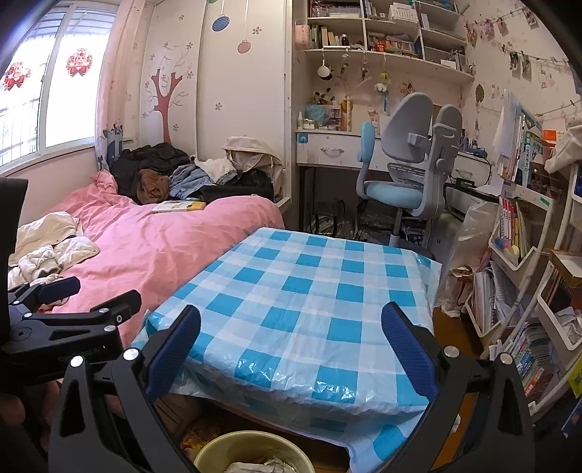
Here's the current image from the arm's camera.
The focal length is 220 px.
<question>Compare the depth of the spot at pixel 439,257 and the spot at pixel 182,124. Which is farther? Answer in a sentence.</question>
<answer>The spot at pixel 182,124 is further away.</answer>
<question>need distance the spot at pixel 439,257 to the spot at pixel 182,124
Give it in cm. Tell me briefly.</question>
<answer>Around 179.1 cm.</answer>
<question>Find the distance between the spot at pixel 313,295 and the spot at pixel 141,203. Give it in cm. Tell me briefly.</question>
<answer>Just about 111.3 cm.</answer>
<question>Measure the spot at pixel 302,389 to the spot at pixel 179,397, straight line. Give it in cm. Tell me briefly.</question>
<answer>roughly 33.7 cm</answer>
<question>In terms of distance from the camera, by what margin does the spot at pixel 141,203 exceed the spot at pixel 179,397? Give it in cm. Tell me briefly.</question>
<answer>66.1 cm.</answer>
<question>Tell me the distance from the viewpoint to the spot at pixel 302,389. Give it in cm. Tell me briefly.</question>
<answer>Depth: 24.6 cm.</answer>
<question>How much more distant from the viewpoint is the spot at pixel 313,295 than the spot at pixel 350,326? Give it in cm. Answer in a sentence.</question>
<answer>I'd say 8.1 cm.</answer>
